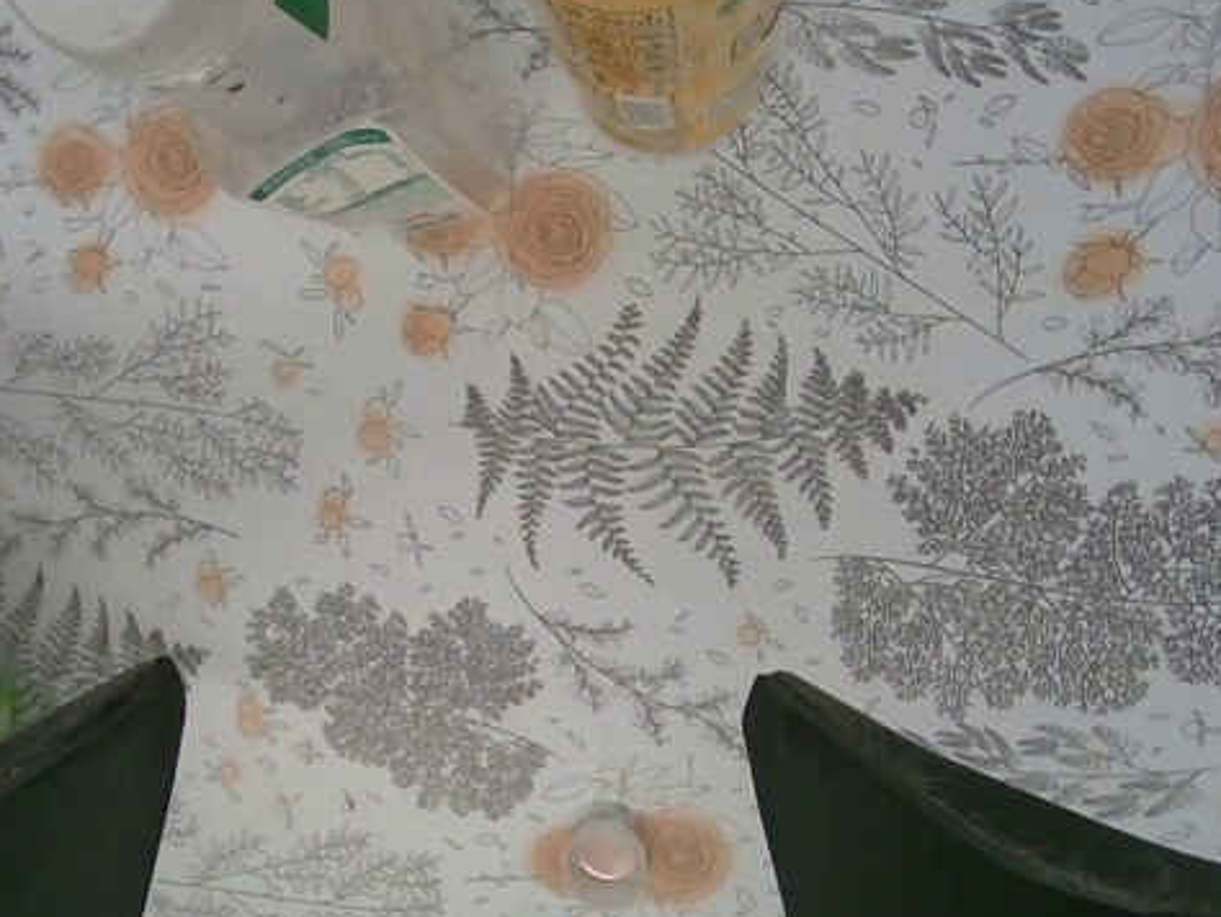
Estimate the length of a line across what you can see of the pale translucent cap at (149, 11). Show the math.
Physical span ~ 3.8 cm
Edge pixels: (16, 11), (248, 11)
Span in pixels = 248 - 16 = 232 px
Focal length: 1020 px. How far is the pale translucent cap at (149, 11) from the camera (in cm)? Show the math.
Depth = focal length * physical span / span in pixels = 1020 * 3.8 / 232 = 16.7 cm
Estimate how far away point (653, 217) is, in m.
0.345
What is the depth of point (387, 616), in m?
0.398
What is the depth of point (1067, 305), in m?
0.322
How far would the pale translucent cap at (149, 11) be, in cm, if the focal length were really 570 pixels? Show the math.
Depth = focal length * physical span / span in pixels = 570 * 3.8 / 232 = 9.3 cm
